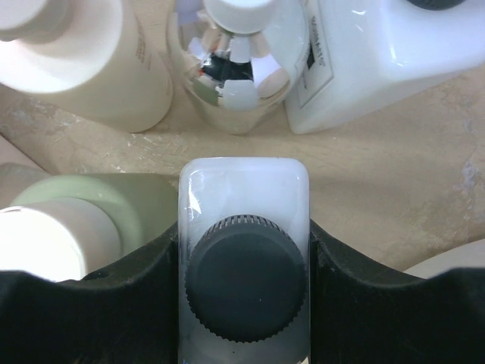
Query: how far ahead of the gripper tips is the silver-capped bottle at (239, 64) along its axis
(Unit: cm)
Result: 4.2
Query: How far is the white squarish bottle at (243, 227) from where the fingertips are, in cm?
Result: 6.2
